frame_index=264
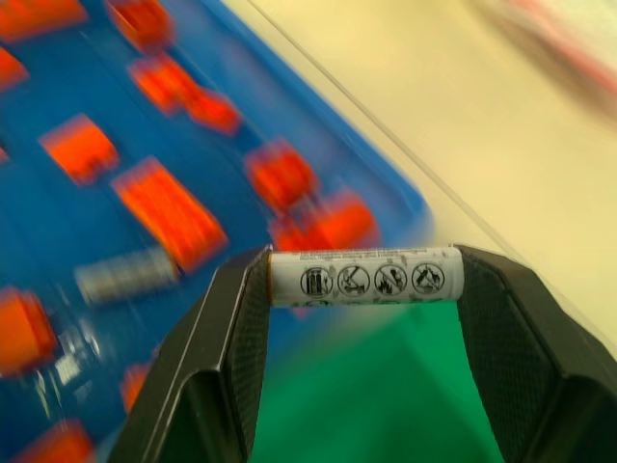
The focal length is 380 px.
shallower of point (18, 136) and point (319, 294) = point (319, 294)
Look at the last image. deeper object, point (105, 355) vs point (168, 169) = point (168, 169)
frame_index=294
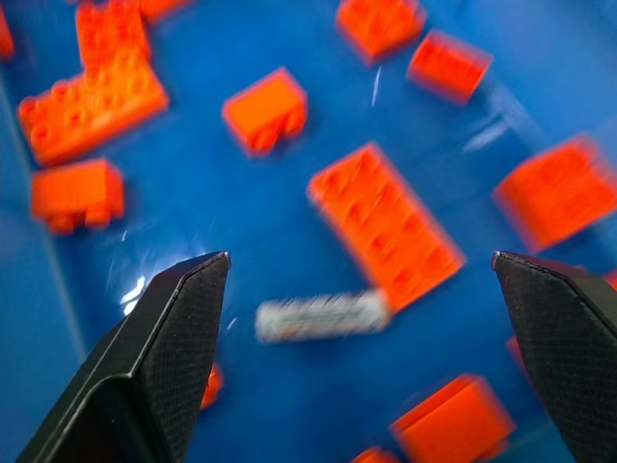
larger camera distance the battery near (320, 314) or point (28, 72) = point (28, 72)
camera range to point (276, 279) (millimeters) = 154
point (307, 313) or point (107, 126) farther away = point (107, 126)
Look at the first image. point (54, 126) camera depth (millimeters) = 254
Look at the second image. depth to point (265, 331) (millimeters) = 142
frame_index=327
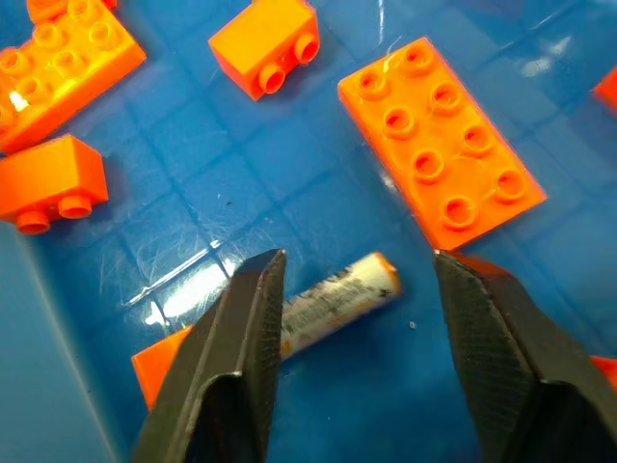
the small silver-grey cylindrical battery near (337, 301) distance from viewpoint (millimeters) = 106
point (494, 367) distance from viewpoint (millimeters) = 71
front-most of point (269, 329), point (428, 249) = point (269, 329)
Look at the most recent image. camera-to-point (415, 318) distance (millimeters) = 112
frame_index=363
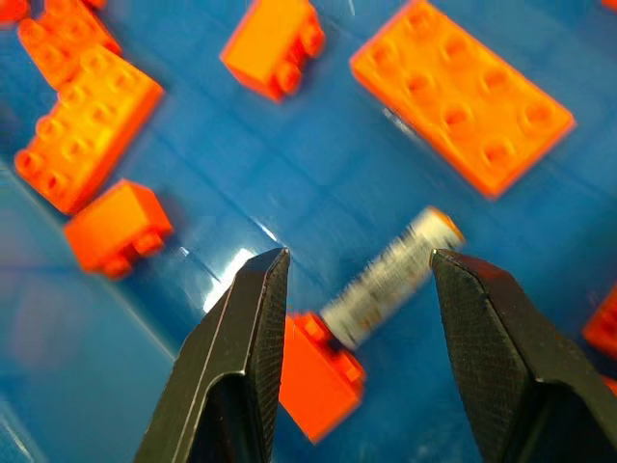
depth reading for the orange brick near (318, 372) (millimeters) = 114
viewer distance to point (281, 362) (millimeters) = 87
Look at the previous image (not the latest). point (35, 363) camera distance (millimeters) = 120
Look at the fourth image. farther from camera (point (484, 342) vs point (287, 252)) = point (287, 252)
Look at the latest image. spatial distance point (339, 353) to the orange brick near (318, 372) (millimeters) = 11
